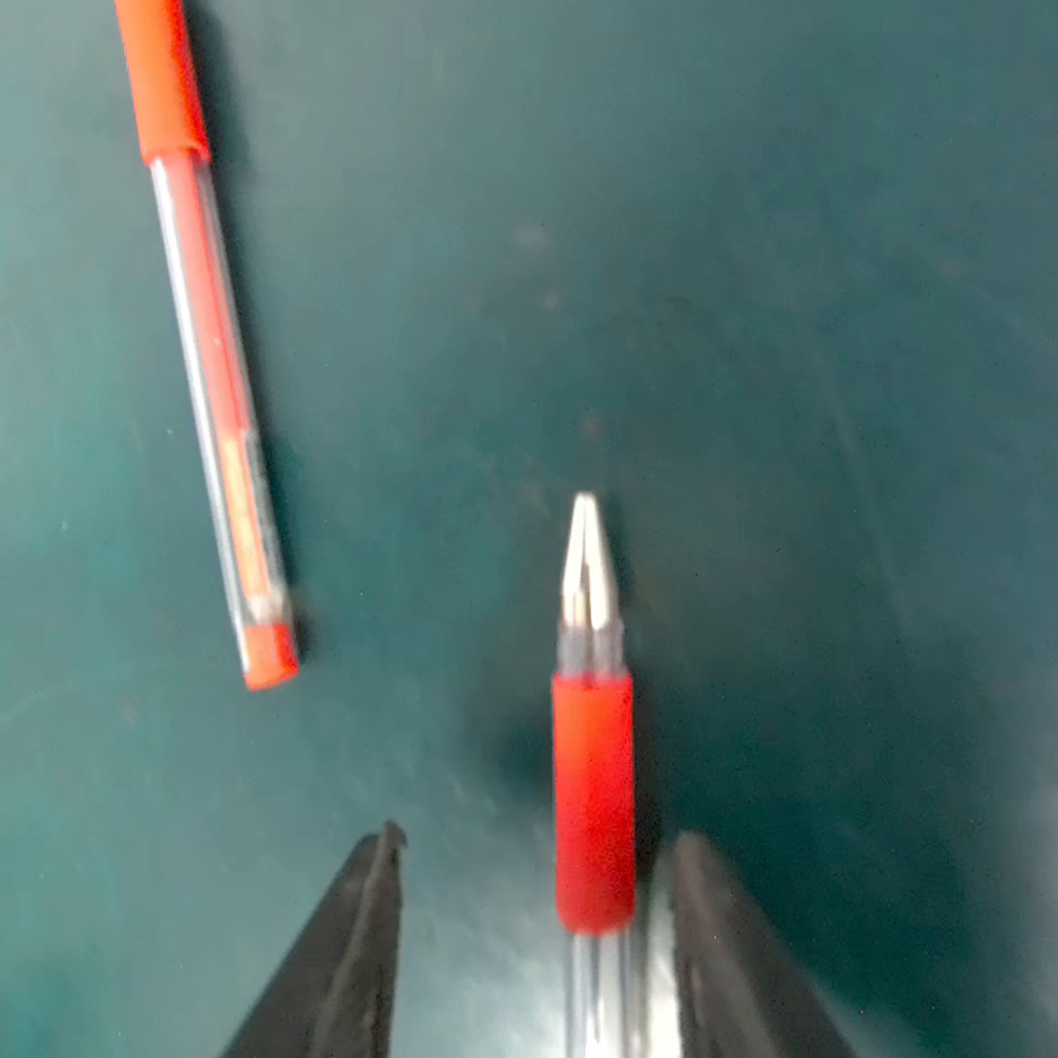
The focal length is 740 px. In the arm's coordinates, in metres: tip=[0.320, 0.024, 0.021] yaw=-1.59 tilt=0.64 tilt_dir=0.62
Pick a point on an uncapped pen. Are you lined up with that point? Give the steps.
Uncapped pen: at (595, 800)
Spot straight below the gripper: (544, 860)
Error right in the image ≈ 0.008 m
Error up in the image ≈ 0.009 m
Image right, in the arm's axes = (cos(yaw), sin(yaw)) = (cos(-1.59), sin(-1.59)) = (-0.019, -1.000)
Image up, in the arm's axes = (-sin(yaw), cos(yaw)) = (1.000, -0.019)
Move = error right * image right + error up * image up = 0.008 * (-0.019, -1.000) + 0.009 * (1.000, -0.019) = (0.009, -0.008) m
New position = tip + move = (0.320, 0.024) + (0.009, -0.008) = (0.329, 0.016) m
Length of the move = sqrt(0.009^2 + (-0.008)^2) = 0.012 m
Lined up (within 0.02 m)? 0.012 < 0.02, so yes
